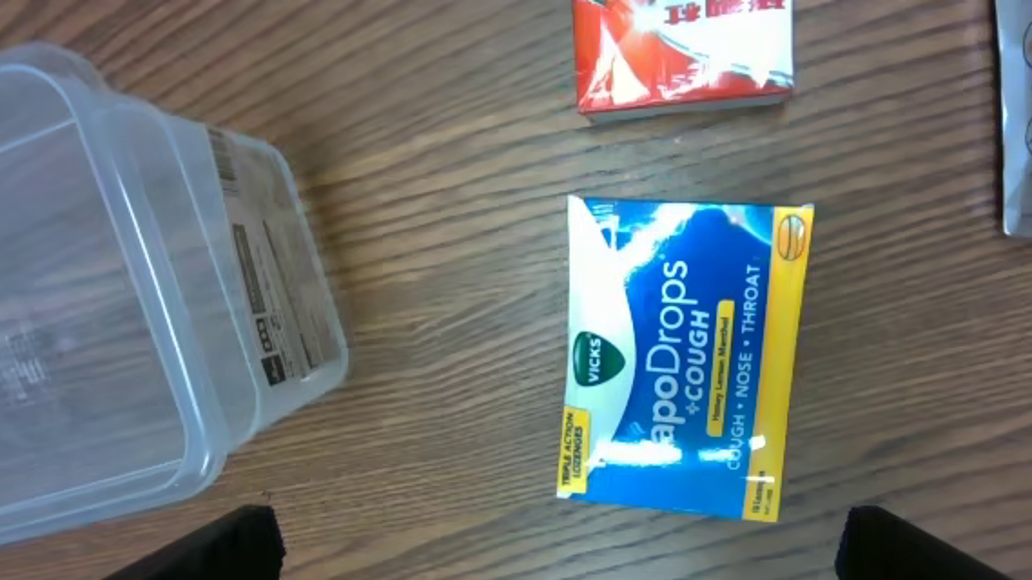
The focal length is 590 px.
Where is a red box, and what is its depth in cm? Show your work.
Pixel: (682, 53)
Edges: (575, 60), (791, 60)
Apparent size = 791 - 575 = 216 px
Actual size: about 6.9 cm
Depth = focal length * actual size / apparent size = 590 * 6.9 / 216 = 18.8 cm
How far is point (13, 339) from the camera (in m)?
0.299
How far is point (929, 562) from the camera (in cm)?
7.1
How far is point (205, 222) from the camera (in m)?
0.187
